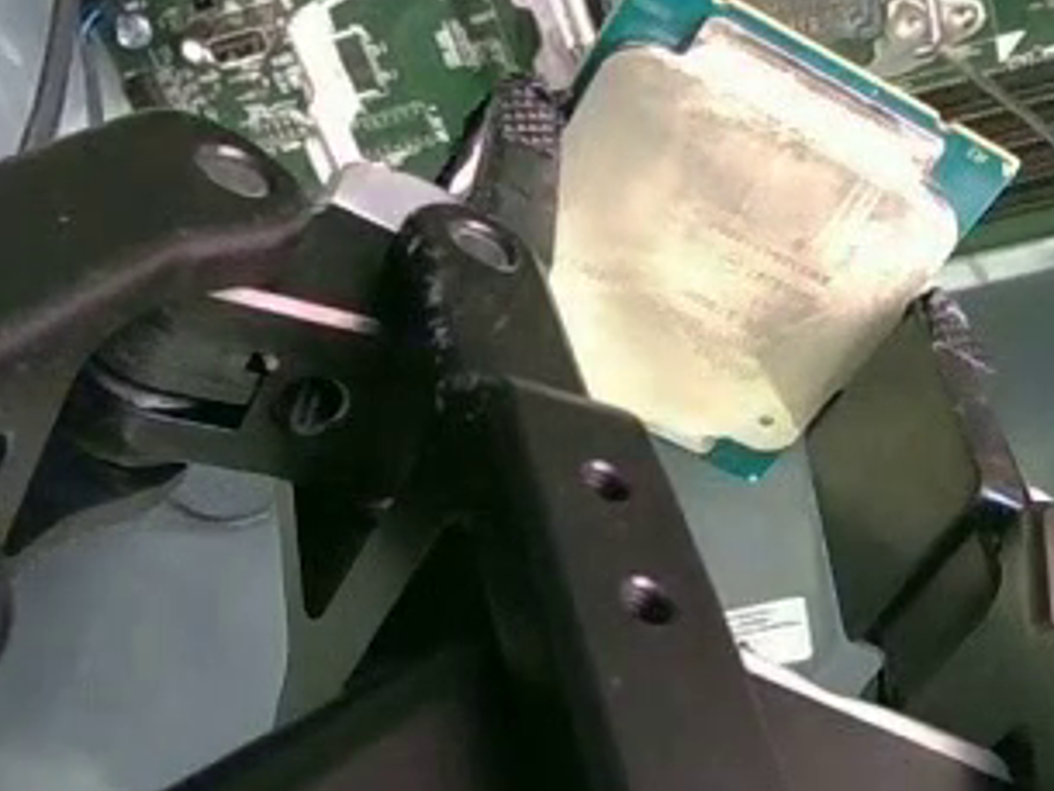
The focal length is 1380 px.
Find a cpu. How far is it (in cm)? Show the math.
Pixel: (741, 240)
Opposite edges: (562, 137), (892, 326)
Apparent size = sqrt((892 - 562)**2 + (326 - 137)**2) = 380 px
Actual size ~ 4.2 cm
Depth = focal length * actual size / apparent size = 1380 * 4.2 / 380 = 15.3 cm
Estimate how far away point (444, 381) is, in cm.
9.6
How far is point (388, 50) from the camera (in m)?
0.314
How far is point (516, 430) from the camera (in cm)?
8.8
